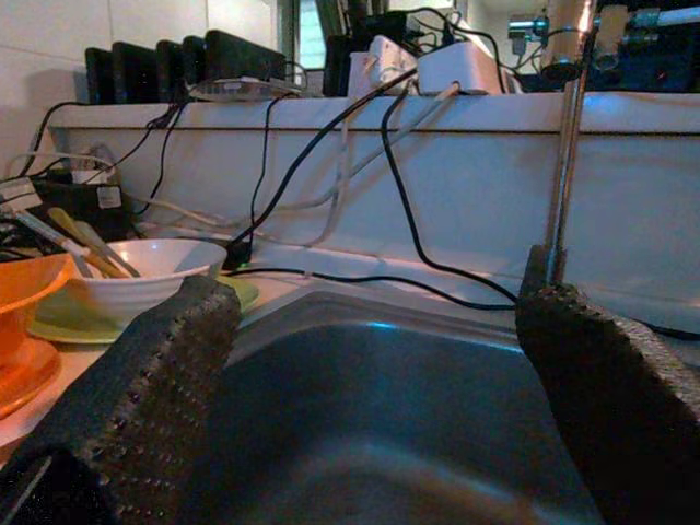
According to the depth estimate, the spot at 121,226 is 74.0cm from the camera.
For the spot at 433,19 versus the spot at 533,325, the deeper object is the spot at 433,19.
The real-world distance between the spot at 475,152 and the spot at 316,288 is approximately 25.0cm.
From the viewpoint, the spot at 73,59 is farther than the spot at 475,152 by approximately 38.7cm.
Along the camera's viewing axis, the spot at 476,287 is 49.9cm out.
